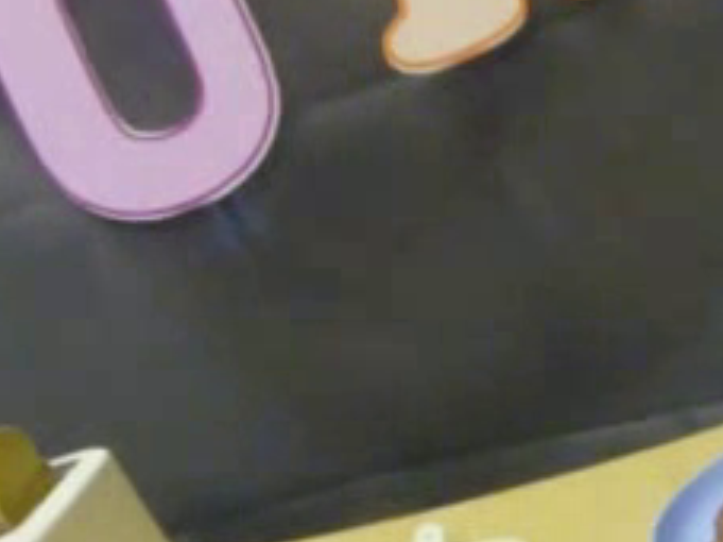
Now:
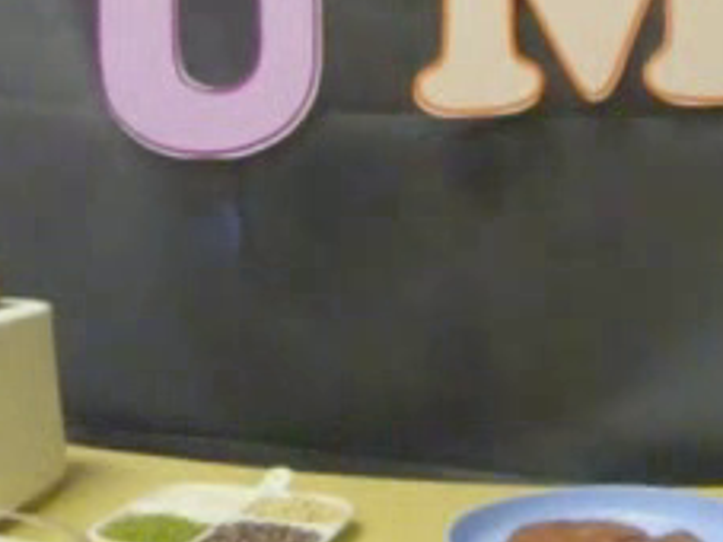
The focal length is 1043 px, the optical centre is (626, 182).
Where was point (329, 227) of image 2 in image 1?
[351, 227]
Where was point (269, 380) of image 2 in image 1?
[369, 404]
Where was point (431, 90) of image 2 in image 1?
[404, 47]
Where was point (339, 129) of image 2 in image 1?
[319, 122]
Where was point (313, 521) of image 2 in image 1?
out of view
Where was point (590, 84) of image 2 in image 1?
out of view
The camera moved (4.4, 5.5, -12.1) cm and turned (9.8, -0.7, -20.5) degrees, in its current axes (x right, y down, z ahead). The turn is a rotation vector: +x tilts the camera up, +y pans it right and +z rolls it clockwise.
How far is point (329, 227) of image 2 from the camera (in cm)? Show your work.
In image 1: (351, 227)
Lens distortion: too large to triangulate
Depth by eye ≈ 97.6 cm
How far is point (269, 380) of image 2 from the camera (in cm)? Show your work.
In image 1: (369, 404)
Lens distortion: too large to triangulate
Depth by eye ≈ 97.7 cm
